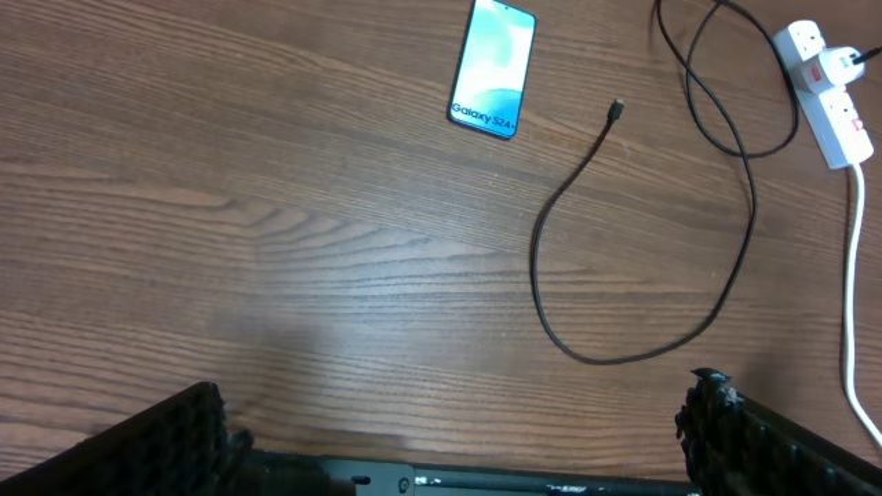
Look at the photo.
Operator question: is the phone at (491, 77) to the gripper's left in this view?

nope

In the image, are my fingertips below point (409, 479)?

nope

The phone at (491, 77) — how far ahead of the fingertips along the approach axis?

~43.7 cm

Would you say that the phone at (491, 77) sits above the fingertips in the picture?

yep

